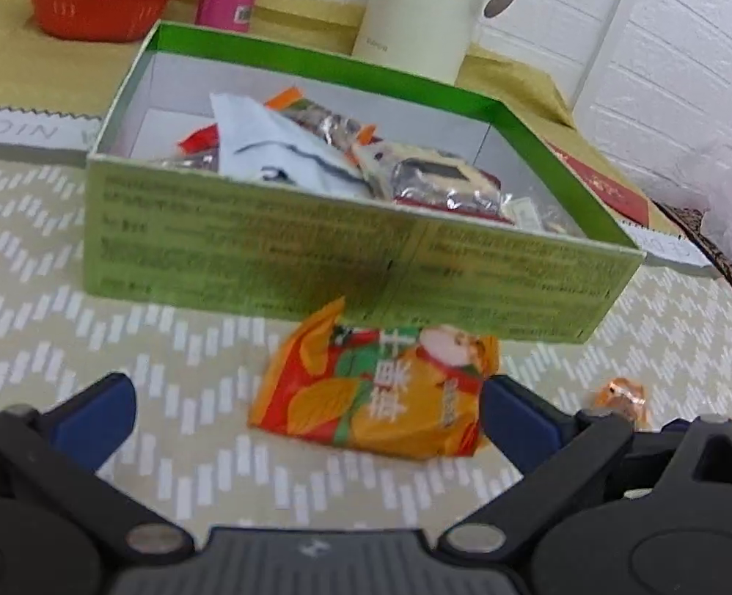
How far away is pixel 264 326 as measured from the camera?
9.62 inches

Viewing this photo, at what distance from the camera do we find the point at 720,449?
0.082 meters

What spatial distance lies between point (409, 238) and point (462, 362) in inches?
2.24

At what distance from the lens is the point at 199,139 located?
1.045ft

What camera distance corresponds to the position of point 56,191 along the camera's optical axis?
263mm

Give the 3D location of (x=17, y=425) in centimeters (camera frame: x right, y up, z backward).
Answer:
(-6.1, -2.4, -8.1)

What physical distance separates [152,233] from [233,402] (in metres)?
0.074

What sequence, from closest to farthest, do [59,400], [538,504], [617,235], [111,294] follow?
[538,504], [59,400], [111,294], [617,235]

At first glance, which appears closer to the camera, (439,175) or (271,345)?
(271,345)

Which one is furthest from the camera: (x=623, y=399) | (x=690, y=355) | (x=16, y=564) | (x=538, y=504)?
(x=690, y=355)

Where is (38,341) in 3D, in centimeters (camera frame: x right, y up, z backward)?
(-13.1, -2.0, -19.1)

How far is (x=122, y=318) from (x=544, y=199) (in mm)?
284

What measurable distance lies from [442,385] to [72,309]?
159 mm

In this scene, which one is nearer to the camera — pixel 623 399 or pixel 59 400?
pixel 59 400

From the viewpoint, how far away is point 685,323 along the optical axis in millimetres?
389

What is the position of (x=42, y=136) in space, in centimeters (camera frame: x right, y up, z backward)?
(-20.9, 10.2, -29.8)

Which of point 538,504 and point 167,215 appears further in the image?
point 167,215

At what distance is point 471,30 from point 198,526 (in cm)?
59.4

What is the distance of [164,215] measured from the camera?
199 millimetres

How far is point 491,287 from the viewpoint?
26.2 centimetres

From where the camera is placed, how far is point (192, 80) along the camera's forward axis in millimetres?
359

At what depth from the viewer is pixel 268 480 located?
18.7cm

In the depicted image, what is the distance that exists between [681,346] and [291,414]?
30.5cm
